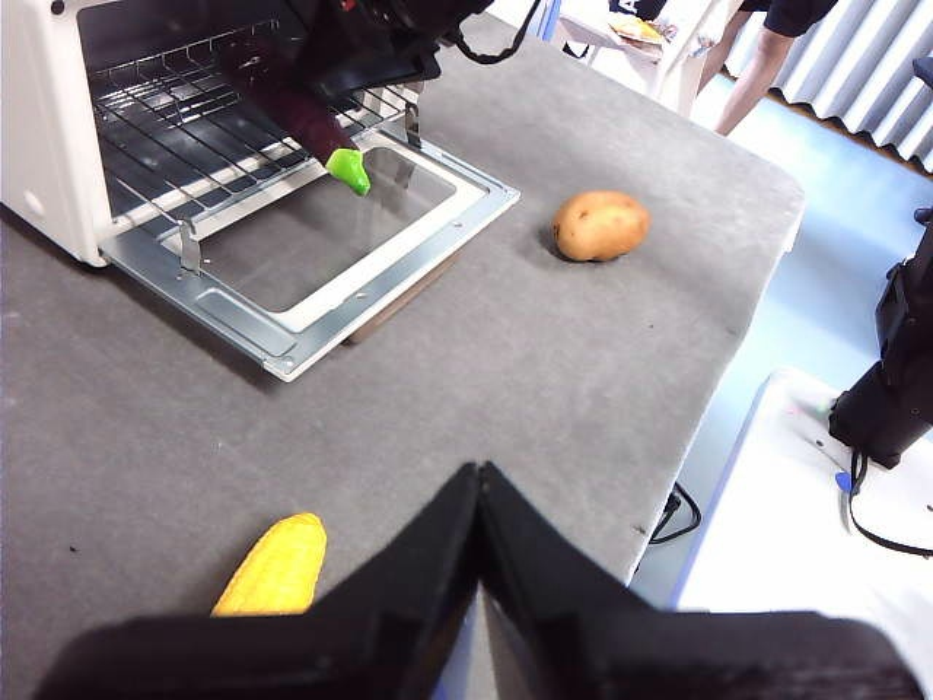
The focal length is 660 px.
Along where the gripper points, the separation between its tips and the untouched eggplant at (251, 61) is 391 mm.
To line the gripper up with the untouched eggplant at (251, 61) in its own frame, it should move 156 mm to the left and 97 mm up.
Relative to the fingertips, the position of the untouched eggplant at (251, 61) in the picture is higher.
